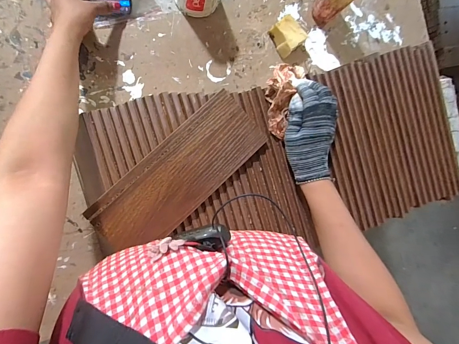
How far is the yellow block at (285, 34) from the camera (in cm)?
56.7
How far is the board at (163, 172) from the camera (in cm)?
43.3
